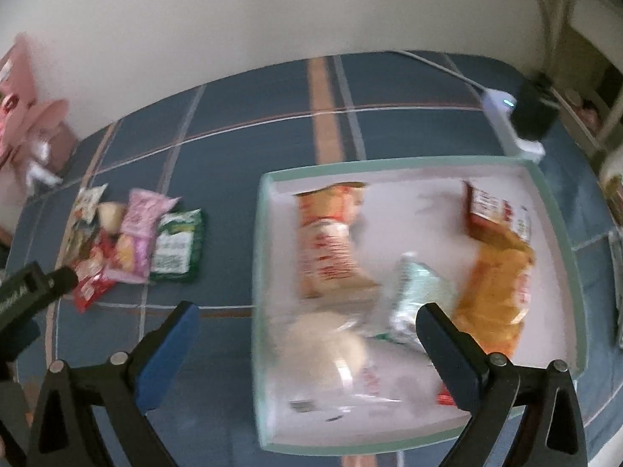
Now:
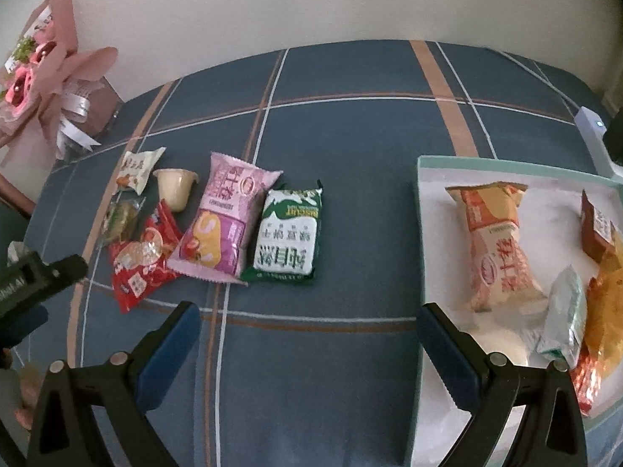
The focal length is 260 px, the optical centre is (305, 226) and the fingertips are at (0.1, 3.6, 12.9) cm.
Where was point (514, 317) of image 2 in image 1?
[343, 303]
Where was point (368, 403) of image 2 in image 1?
[234, 373]
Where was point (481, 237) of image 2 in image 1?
[304, 234]
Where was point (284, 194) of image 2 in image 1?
[172, 216]
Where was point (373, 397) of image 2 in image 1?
[237, 369]
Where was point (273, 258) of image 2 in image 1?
[161, 263]
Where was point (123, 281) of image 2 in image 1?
[78, 290]
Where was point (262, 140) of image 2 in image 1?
[173, 172]
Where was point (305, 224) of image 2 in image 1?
[184, 236]
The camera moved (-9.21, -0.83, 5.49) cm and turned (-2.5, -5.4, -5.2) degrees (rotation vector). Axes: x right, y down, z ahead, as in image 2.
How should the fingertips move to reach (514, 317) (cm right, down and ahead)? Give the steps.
In image 1: (343, 303)
Lens distortion: too large to triangulate
Estimated depth ≈ 11.4 cm
Right of the camera ≈ 12.9 cm
Down from the camera ≈ 5.6 cm
From the fingertips = (right, down, depth) − fingertips = (12.9, 5.6, 11.4) − (0.1, 3.6, 12.9) = (12.8, 2.0, -1.5) cm
If I closed now, would that point be between the fingertips? no
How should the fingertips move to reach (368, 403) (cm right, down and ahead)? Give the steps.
In image 1: (234, 373)
Lens distortion: too large to triangulate
Estimated depth ≈ 14.1 cm
Right of the camera ≈ 4.2 cm
Down from the camera ≈ 11.8 cm
From the fingertips = (right, down, depth) − fingertips = (4.2, 11.8, 14.1) − (0.1, 3.6, 12.9) = (4.1, 8.2, 1.2) cm
If I closed now, would that point be between the fingertips? no
